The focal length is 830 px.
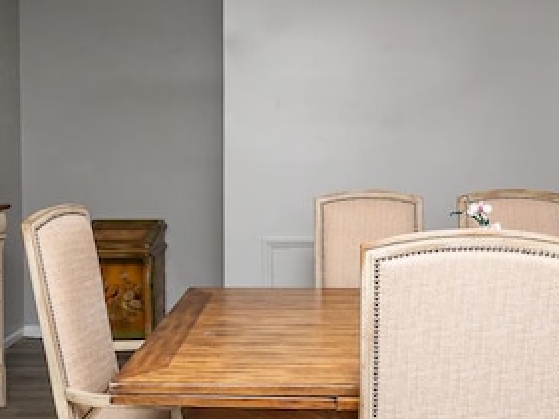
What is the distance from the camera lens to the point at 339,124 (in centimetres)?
449

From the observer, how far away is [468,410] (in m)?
1.65

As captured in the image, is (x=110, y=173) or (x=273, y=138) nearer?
(x=273, y=138)

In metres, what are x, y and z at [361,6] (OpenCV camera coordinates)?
(0.44, -1.09, 4.45)

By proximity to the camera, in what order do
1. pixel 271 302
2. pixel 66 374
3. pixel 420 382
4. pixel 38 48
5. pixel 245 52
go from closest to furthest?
pixel 420 382 → pixel 66 374 → pixel 271 302 → pixel 245 52 → pixel 38 48

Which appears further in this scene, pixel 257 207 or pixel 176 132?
pixel 176 132

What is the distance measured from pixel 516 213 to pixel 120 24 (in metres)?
3.23

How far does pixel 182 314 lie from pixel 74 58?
3440 mm

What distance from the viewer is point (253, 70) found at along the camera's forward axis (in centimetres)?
446

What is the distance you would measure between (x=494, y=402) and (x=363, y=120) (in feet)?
9.76

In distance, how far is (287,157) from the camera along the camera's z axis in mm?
4487

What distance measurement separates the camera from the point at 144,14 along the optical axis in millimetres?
5555

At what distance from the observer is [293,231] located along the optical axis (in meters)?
4.50

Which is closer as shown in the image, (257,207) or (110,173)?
(257,207)

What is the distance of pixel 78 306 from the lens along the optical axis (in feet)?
7.42

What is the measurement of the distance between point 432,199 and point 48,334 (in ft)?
9.28

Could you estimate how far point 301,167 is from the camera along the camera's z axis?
4.49m

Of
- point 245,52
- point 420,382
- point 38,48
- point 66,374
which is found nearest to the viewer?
point 420,382

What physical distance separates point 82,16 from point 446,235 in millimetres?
4493

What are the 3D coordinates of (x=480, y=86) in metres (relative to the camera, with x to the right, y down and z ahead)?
(1.08, -0.67, 4.49)

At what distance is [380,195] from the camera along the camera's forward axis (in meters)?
3.37

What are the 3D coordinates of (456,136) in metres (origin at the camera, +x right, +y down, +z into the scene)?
(0.95, -0.40, 4.51)

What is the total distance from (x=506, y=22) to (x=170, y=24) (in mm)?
2253
